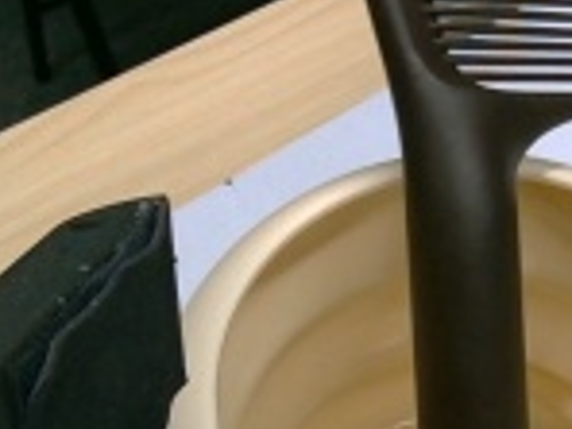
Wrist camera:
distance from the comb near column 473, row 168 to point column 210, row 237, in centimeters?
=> 17.6 cm
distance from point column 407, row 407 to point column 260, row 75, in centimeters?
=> 18.8 cm
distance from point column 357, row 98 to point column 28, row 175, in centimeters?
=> 12.7 cm
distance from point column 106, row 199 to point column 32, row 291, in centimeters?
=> 24.1 cm
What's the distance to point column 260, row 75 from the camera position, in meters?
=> 0.357 m
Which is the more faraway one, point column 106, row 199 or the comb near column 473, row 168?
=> point column 106, row 199
